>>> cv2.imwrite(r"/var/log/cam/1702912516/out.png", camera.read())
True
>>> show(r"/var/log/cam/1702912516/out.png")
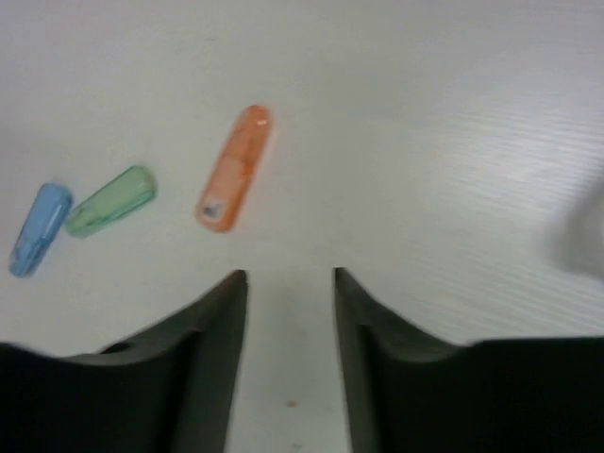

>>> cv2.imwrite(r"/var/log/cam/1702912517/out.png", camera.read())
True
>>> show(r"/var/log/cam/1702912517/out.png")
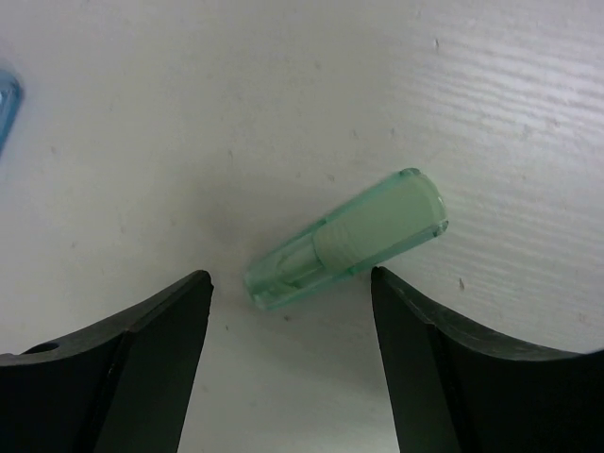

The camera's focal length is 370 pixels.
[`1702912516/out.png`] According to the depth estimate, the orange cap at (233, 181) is 0.239 m from the camera.
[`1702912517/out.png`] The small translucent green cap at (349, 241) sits 0.150 m from the camera.
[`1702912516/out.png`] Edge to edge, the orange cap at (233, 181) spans 0.025 m.
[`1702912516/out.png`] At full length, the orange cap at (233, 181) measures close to 0.088 m.
